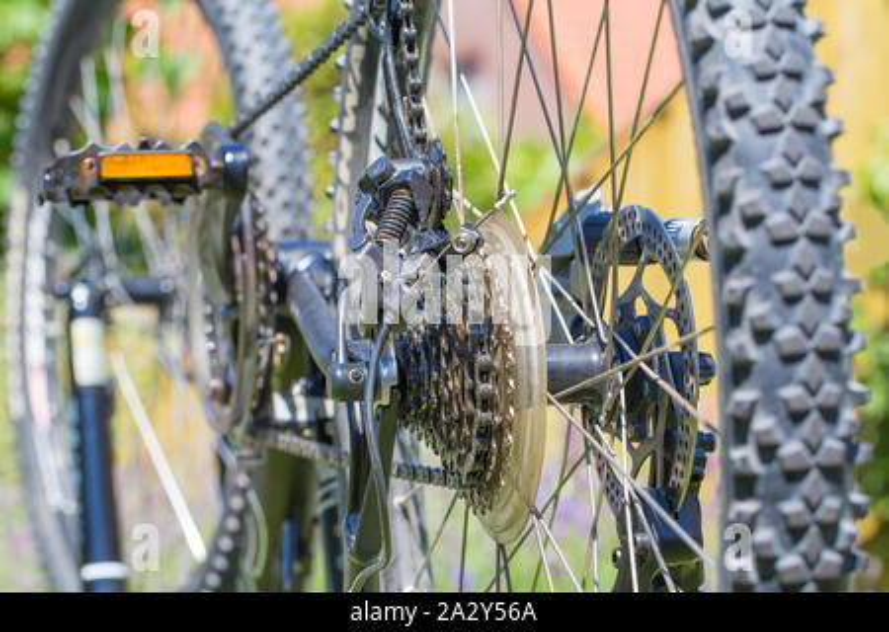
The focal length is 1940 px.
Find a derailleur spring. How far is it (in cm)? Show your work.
Position in the image: (396, 216)
Edges: (382, 243), (407, 186)
Size in pixels = √((407 - 382)² + (243 - 186)²) = 62 px
Actual size ≈ 3.2 cm
Distance = focal length · actual size / size in pixels = 1940 · 3.2 / 62 = 100.1 cm
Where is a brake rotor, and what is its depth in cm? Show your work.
Position in the image: (639, 330)
Edges: (631, 208), (678, 504)
Size in pixels = √((678 - 631)² + (504 - 208)²) = 300 px
Actual size ≈ 14.9 cm
Distance = focal length · actual size / size in pixels = 1940 · 14.9 / 300 = 96.4 cm
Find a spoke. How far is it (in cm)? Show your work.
Position in the image: (490, 153)
Edges: (433, 0), (532, 257)
Size in pixels = √((532 - 433)² + (257 - 0)²) = 275 px
Actual size ≈ 14.5 cm
Distance = focal length · actual size / size in pixels = 1940 · 14.5 / 275 = 102.3 cm
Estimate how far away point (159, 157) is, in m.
1.194
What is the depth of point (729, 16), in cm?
81.2
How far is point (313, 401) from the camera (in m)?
1.268
